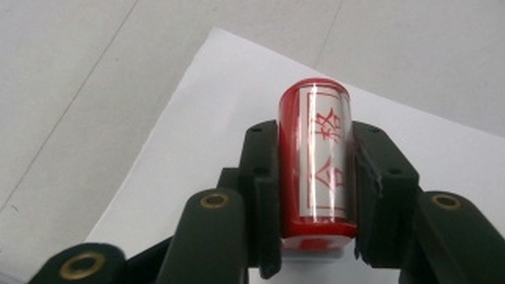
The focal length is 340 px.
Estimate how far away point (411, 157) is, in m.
0.136
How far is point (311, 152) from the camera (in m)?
0.098
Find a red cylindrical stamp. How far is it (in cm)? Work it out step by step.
Pixel: (317, 185)
Endpoints: (313, 79), (320, 249)
Span in the image = √((320 − 313)² + (249 − 79)²) = 170 px
Actual span ≈ 5.2 cm
Depth = focal length × actual span / span in the image = 340 × 5.2 / 170 = 10.4 cm
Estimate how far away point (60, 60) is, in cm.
14.8
